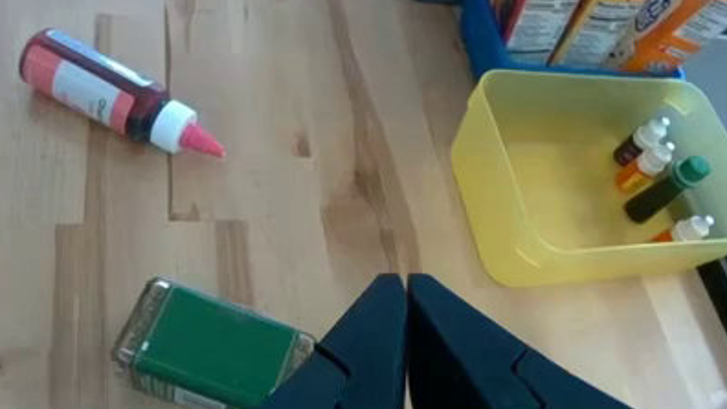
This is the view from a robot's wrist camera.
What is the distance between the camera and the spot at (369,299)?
Maybe 9.4 centimeters.
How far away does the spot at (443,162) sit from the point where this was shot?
About 40.9 centimeters.
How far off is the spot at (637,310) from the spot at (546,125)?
Best guess: 13.9 centimeters.
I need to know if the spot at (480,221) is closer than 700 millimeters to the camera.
yes
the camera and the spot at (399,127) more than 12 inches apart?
yes
